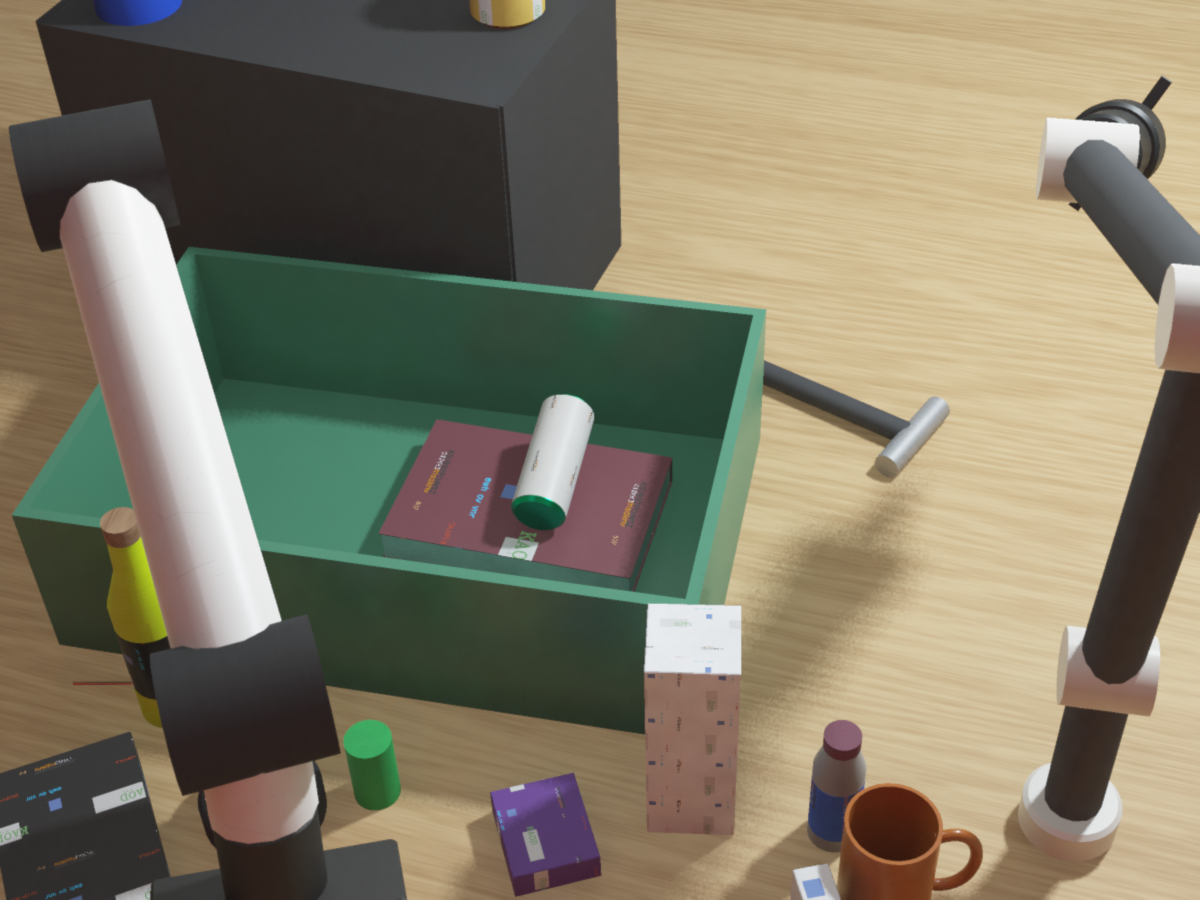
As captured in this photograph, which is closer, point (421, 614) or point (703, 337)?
point (421, 614)

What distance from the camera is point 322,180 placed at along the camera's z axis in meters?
1.727

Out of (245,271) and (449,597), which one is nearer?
(449,597)

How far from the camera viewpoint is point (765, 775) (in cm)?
145.4

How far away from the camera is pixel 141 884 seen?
135.6 centimetres

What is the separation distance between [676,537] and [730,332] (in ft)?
0.681

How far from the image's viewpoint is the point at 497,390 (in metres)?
1.786

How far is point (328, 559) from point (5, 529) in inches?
18.19

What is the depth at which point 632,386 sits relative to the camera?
174.3cm

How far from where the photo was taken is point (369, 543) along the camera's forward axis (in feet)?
5.474

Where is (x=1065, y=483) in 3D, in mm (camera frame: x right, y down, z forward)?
(467, 34, 1707)

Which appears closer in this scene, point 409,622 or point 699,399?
point 409,622

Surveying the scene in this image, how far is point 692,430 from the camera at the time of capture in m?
1.766

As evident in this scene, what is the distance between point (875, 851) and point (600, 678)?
10.57 inches

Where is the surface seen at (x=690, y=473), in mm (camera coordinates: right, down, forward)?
(92, 24, 1729)

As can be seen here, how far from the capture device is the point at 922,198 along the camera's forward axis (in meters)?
2.082

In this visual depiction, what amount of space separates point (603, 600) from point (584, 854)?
204 mm
